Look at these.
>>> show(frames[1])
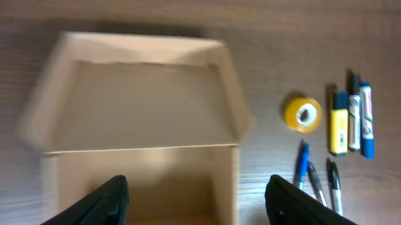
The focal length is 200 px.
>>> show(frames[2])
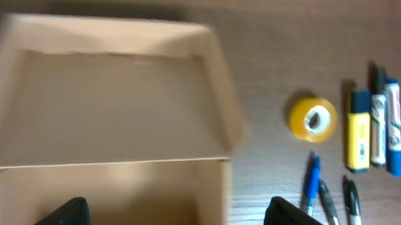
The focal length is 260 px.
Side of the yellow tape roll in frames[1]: right.
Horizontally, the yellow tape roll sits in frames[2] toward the right.
